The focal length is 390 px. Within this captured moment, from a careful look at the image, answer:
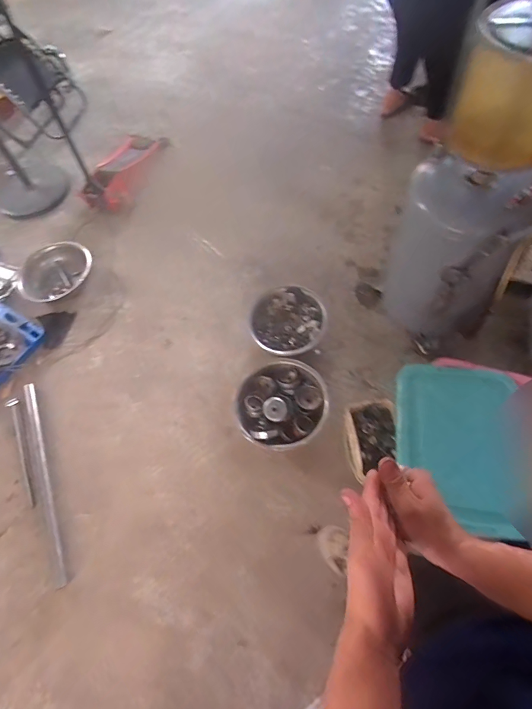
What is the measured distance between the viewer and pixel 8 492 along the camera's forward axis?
1.53m

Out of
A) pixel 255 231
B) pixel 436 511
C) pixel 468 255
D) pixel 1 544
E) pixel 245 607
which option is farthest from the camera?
pixel 255 231

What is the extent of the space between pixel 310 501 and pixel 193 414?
59.2cm

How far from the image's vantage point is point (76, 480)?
1.49 m

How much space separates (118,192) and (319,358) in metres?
1.55

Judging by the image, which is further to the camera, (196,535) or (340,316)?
(340,316)

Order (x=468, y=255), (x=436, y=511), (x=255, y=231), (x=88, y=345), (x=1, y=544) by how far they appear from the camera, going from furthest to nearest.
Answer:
(x=255, y=231) > (x=88, y=345) > (x=1, y=544) > (x=468, y=255) > (x=436, y=511)

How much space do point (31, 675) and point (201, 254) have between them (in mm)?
1773

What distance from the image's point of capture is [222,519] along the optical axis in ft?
4.74

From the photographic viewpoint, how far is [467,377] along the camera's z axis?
1216 millimetres

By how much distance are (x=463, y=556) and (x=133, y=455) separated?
1.37 metres

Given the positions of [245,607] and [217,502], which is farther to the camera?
[217,502]

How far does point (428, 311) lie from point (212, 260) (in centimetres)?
110.8

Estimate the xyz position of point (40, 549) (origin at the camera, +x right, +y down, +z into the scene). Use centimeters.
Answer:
(-82.4, 70.7, 142.3)

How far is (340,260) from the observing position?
197.5 cm

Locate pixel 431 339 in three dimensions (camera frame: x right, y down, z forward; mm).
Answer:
(674, -64, 1574)

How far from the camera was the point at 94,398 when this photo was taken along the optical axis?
1581 mm

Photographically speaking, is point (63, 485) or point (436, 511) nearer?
point (436, 511)

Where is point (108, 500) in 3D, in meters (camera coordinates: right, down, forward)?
(-0.595, 0.546, 1.468)

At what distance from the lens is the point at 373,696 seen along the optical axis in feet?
1.03

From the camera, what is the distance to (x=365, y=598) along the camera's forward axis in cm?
33.1

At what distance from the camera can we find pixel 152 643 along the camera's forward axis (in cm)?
125.9

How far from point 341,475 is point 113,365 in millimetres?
1125
